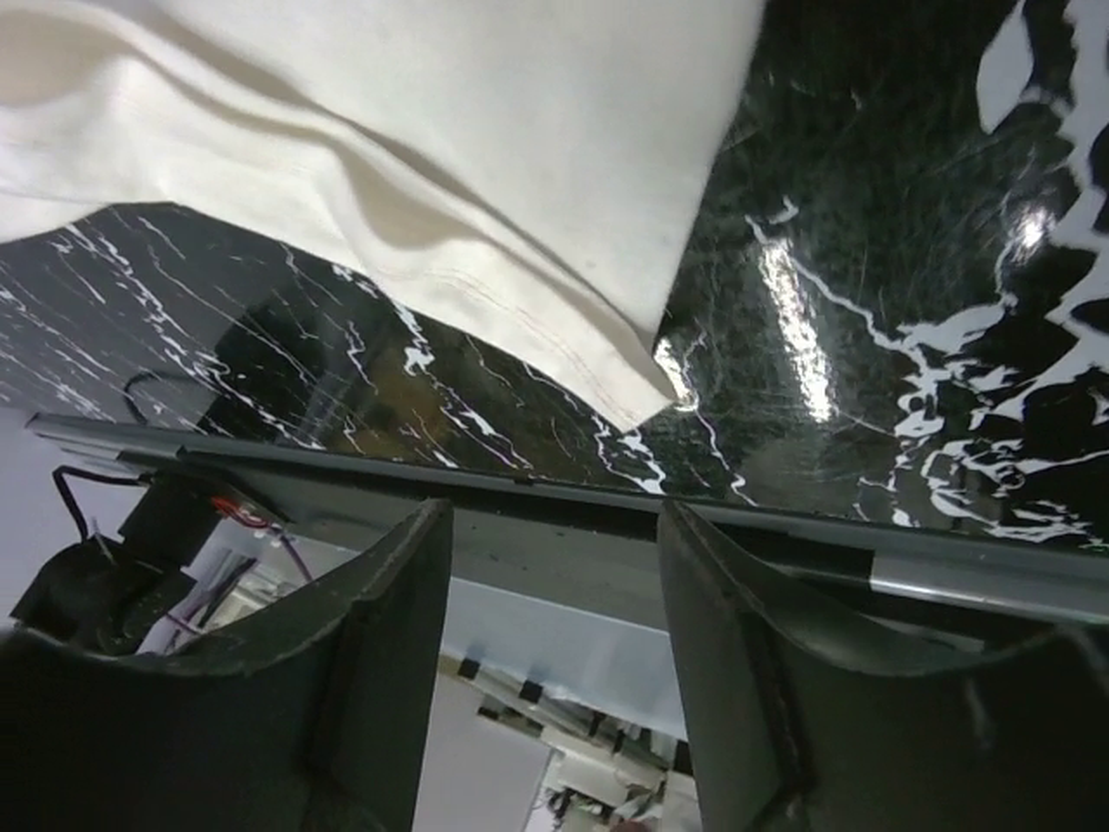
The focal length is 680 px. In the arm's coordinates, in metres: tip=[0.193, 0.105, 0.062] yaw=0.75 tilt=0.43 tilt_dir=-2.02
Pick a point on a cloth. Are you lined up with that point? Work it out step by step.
Cloth: at (494, 156)
Going straight down, the gripper lands at: (622, 364)
Error right in the picture ≈ -0.034 m
Error up in the picture ≈ 0.048 m
Picture right, in the arm's axes = (cos(yaw), sin(yaw)) = (cos(0.75), sin(0.75)) = (0.732, 0.682)
Picture up, in the arm's axes = (-sin(yaw), cos(yaw)) = (-0.682, 0.732)
Move = error right × picture right + error up × picture up = -0.034 × (0.732, 0.682) + 0.048 × (-0.682, 0.732) = (-0.058, 0.012) m
Goal = tip + move = (0.193, 0.105) + (-0.058, 0.012) = (0.135, 0.117) m
Distance to move = √((-0.058)² + 0.012²) = 0.059 m
Lined up (within 0.02 m)? 0.059 ≥ 0.02, so no
